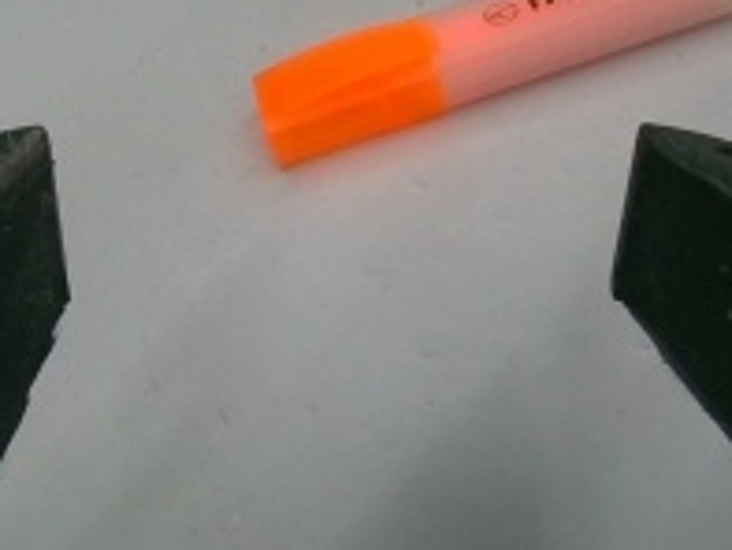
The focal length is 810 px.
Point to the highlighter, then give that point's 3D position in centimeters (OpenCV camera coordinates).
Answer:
(533, 27), at (3.5, -5.2, 17.1)

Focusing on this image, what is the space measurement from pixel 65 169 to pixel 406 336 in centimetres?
10.4

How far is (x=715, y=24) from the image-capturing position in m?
0.178

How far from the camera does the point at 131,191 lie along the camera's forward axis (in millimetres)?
189

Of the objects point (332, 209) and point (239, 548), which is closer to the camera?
point (239, 548)

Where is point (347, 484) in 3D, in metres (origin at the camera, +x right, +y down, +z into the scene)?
(-0.003, 0.035, 0.137)

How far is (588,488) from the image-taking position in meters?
0.128

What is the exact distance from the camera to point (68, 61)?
0.742 ft

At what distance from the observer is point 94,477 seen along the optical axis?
0.484 feet

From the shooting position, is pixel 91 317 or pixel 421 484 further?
pixel 91 317

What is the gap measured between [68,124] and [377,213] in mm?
96

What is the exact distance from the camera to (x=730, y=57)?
172mm

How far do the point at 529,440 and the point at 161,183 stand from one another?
0.104 m

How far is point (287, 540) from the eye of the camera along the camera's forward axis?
0.438 feet

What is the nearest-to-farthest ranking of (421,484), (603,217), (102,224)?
(421,484) < (603,217) < (102,224)

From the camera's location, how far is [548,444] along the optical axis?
13.3 cm

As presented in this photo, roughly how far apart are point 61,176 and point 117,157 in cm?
1.5

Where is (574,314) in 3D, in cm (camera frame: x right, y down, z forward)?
(3.6, 0.7, 14.6)
